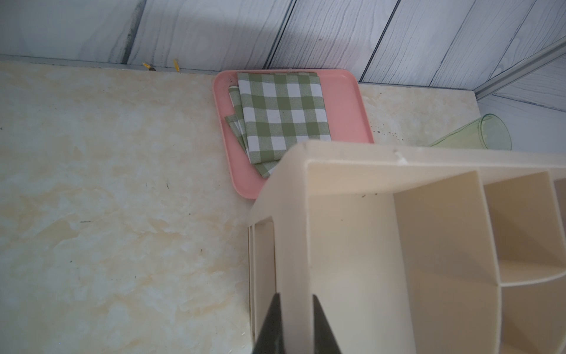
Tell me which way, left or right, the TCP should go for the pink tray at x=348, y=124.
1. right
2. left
1. right
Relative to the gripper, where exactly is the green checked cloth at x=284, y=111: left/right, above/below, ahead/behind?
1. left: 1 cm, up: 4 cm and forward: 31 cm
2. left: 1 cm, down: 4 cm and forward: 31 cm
1. left: 1 cm, up: 4 cm and forward: 31 cm
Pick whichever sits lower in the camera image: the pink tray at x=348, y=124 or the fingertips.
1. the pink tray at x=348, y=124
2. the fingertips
2. the fingertips
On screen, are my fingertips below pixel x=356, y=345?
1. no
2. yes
1. no
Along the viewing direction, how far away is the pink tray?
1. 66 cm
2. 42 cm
2. 42 cm
